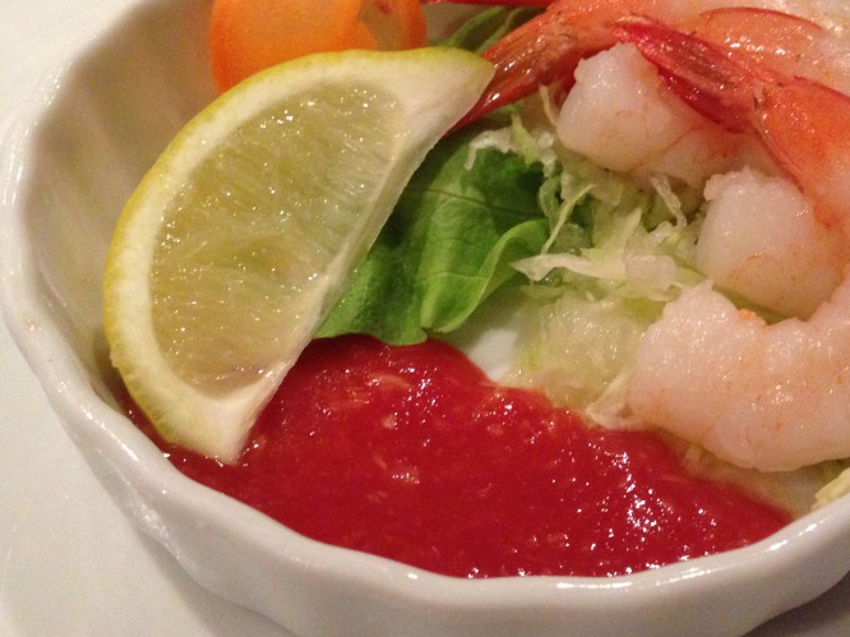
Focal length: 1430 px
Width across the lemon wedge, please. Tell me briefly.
roughly 1.0 in
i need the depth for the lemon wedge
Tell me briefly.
6.5 in, roughly.
